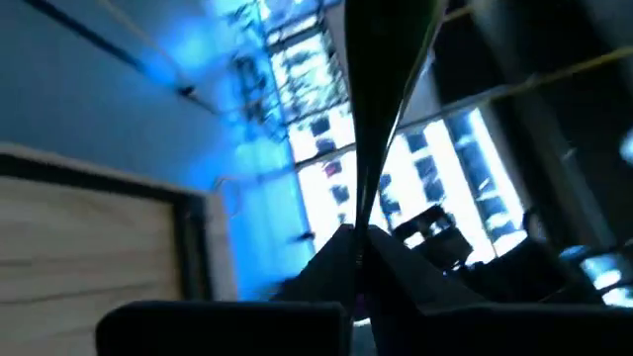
Compute the depth of the surface at 474,48 in camera coordinates. (in feet) No need to be exact. Number only.
=> 10
Taking the surface at 242,256 as the reference, how far behind it is the surface at 601,110 in depth in feet? No need to be exact. Number only.
=> 2
Which has the lower depth value, the surface at 226,83 or the surface at 248,67?
=> surface at 226,83
depth of the surface at 593,18
(in feet) No need to be exact. Number only.
=> 10
